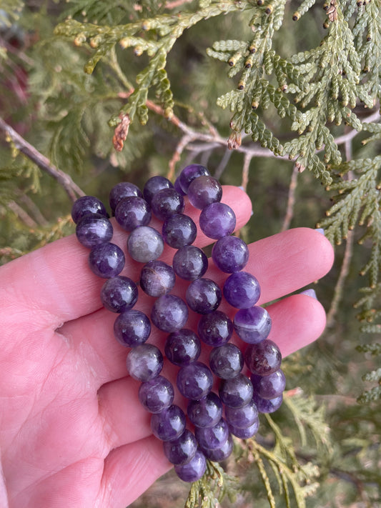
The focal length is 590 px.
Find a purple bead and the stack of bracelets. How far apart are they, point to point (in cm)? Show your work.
Purple bead: pixel (144, 362), depth ≈ 15.4 cm
Stack of bracelets: pixel (174, 314), depth ≈ 15.3 cm
Offset in the image plane ≈ 1.5 cm
Depth offset = 15.4 - 15.3 = 0.1 cm
Distance = √(offset in the image plane² + depth offset²) = √(1.5² + 0.1²) = 1.5 cm
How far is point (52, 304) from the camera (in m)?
0.162
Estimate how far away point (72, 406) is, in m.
0.163
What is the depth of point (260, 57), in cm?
14.4
